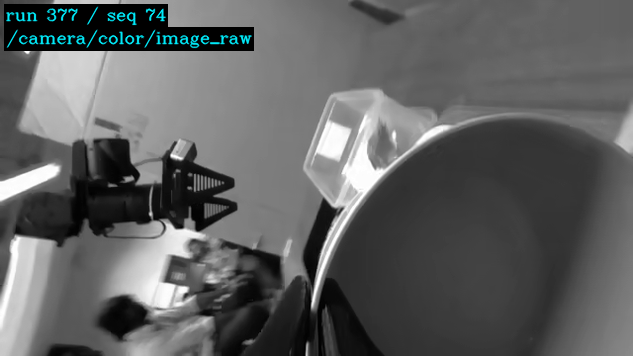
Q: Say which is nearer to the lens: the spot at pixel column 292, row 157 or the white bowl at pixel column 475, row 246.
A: the white bowl at pixel column 475, row 246
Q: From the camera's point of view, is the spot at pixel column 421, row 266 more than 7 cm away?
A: yes
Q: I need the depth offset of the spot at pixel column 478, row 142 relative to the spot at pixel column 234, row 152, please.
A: -89.9 cm
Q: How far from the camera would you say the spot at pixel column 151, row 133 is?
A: 94.7 cm
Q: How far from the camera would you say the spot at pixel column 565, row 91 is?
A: 29.3 cm
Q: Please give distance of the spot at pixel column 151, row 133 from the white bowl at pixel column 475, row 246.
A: 99.7 cm
